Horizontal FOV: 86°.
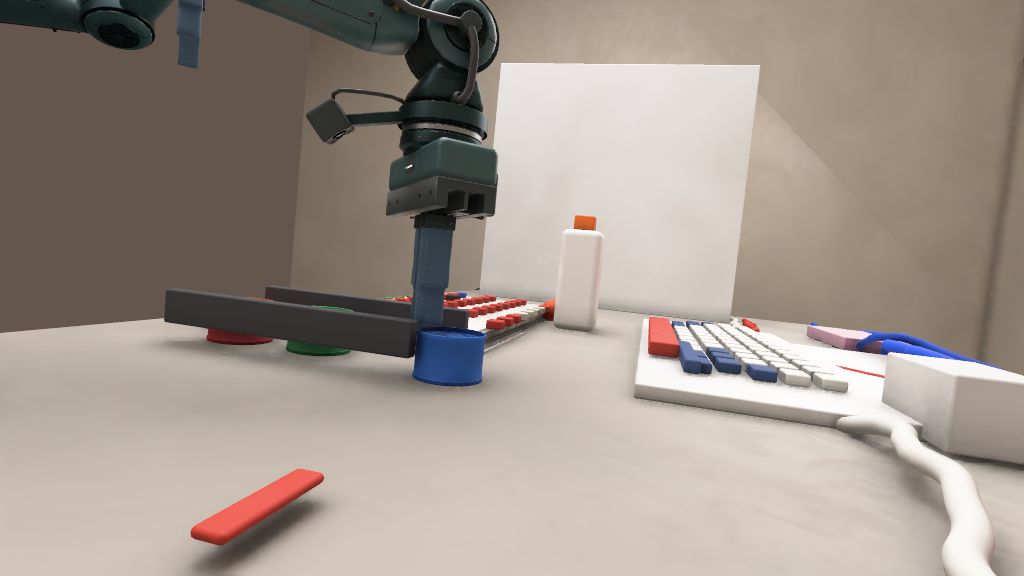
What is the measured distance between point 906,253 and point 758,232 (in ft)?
1.737

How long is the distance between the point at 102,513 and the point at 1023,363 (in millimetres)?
2438

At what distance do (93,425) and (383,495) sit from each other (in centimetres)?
15.1

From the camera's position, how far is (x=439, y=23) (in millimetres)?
390

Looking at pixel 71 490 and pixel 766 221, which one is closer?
pixel 71 490

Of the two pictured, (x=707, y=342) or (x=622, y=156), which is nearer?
(x=707, y=342)

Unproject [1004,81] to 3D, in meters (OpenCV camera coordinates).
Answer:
(1.791, -0.751, 1.985)

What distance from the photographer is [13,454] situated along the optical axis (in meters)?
0.213

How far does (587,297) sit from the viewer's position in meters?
0.798

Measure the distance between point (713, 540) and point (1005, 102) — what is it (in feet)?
8.521

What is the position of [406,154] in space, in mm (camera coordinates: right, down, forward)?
(-81, -103, 420)

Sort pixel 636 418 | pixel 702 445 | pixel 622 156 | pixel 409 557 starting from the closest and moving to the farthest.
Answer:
pixel 409 557 → pixel 702 445 → pixel 636 418 → pixel 622 156

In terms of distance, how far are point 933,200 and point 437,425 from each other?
2.419m

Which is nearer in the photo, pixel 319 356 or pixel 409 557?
pixel 409 557

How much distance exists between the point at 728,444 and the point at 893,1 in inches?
97.72

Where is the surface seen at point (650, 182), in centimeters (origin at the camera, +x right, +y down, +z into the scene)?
(32.3, -24.6, 127.4)

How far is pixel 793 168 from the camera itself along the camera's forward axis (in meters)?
2.162

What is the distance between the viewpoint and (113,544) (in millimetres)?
160

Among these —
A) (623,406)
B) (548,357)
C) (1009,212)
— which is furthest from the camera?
(1009,212)

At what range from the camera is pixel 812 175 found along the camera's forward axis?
2146 millimetres

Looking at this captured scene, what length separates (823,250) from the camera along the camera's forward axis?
2.143 meters

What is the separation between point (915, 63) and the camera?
2052 mm

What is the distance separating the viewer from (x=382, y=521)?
190 millimetres
